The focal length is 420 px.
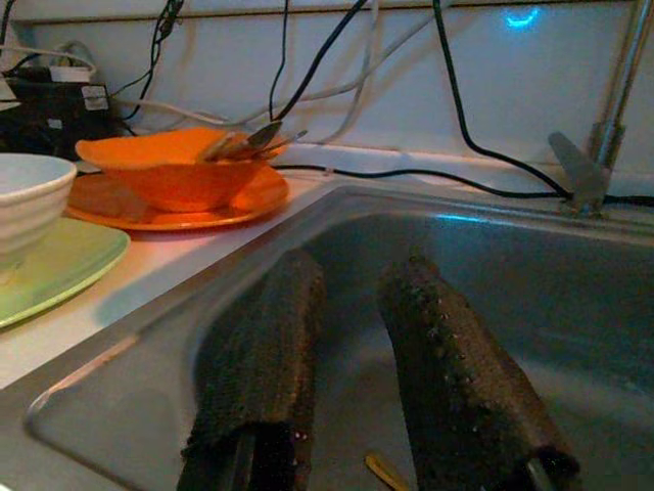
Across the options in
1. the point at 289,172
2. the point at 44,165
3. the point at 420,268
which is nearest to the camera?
the point at 420,268

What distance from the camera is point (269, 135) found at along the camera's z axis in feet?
1.111

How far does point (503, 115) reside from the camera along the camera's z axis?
45.0cm

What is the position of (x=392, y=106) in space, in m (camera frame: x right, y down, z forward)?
(0.084, -0.166, 0.502)

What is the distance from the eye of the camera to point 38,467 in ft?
0.473

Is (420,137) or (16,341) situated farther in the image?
(420,137)

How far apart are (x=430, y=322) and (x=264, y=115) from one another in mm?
529

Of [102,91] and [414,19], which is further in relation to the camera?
[102,91]

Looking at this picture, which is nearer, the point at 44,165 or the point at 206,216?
the point at 44,165

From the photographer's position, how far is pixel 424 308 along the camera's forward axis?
74 millimetres

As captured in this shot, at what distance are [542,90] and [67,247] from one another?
470 millimetres

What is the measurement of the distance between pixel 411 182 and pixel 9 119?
579 millimetres

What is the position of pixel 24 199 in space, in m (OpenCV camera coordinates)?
(-0.158, -0.022, 0.211)

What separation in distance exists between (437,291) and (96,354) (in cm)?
18.7

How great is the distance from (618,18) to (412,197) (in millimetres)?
255

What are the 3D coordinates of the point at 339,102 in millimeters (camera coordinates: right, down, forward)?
(19, -179, 526)

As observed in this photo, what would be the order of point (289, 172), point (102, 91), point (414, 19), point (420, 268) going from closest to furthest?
point (420, 268) < point (414, 19) < point (289, 172) < point (102, 91)

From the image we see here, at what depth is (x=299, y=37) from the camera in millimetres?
504

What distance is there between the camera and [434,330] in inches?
2.72

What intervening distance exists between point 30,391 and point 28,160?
0.165 meters

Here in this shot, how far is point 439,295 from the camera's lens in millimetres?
75

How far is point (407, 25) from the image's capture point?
455 mm

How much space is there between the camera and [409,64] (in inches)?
18.66
